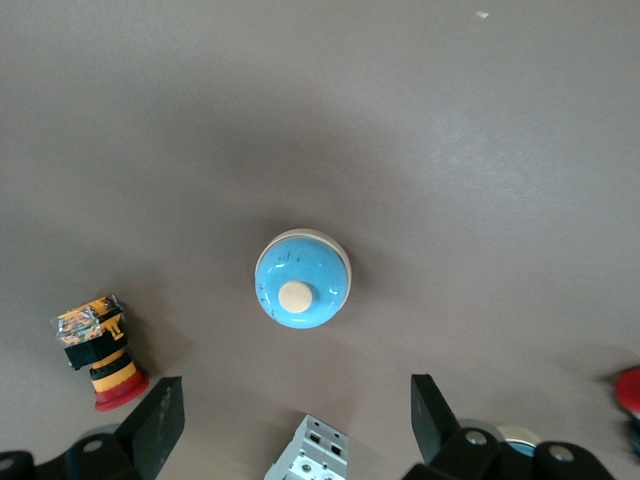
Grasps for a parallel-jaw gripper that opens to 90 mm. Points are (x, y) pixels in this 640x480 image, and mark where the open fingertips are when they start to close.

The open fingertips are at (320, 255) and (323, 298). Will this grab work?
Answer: No

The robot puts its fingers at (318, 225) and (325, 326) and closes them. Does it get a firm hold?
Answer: Yes

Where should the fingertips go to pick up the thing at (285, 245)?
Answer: [[246, 246], [361, 303]]

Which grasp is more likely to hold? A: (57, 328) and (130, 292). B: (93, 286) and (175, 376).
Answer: A

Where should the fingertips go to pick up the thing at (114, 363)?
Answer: [[73, 298], [144, 393]]

